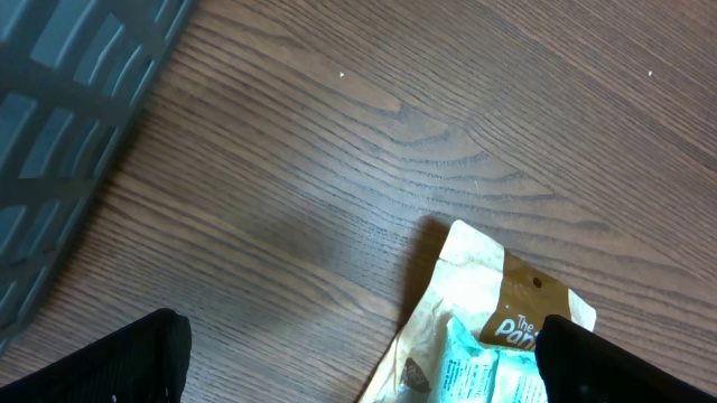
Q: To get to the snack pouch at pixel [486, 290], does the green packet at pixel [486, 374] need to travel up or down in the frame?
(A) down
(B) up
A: (B)
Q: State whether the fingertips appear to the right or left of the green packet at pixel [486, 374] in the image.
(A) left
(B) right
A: (A)
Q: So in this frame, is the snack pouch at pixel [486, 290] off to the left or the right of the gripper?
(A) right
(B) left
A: (A)
